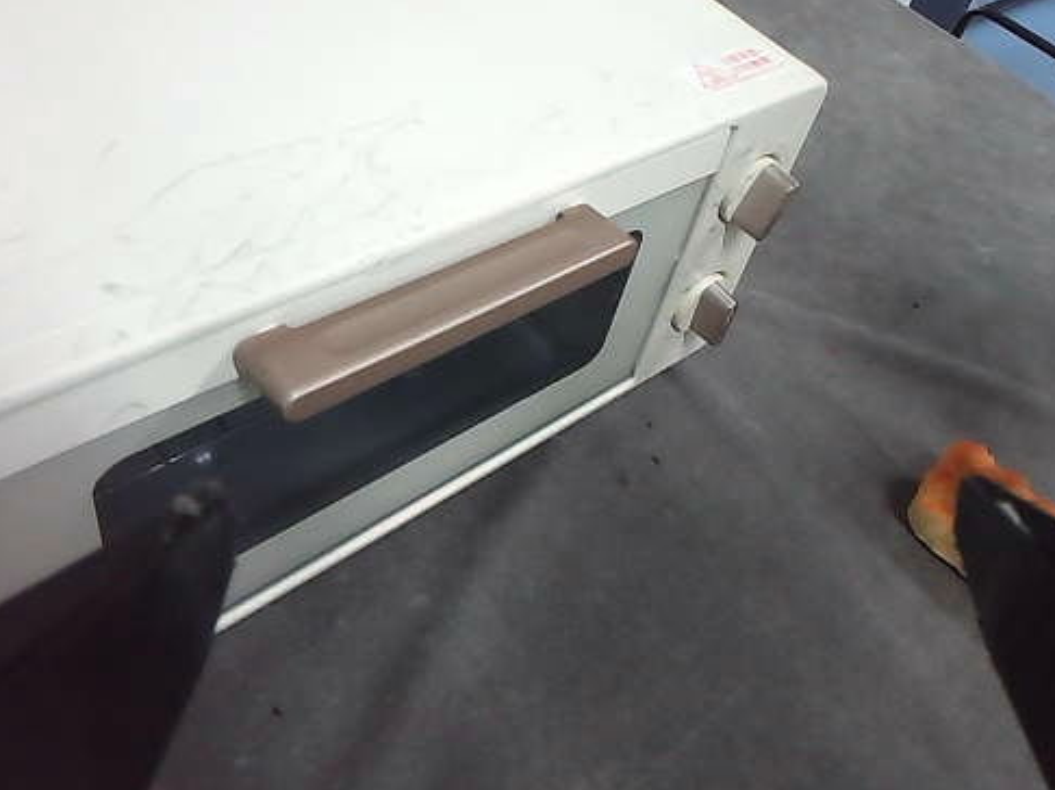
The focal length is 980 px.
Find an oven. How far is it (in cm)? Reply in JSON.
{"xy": [278, 124], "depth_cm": 32.0}
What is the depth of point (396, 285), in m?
0.30
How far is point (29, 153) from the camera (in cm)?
28.5
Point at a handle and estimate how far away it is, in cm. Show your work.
Location: (439, 313)
Edges: (250, 388), (629, 236)
Apparent span = sqrt((629 - 250)**2 + (388 - 236)**2) = 408 px
Real span ~ 13.2 cm
Depth = focal length * real span / apparent span = 980 * 13.2 / 408 = 31.7 cm
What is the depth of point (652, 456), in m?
0.52
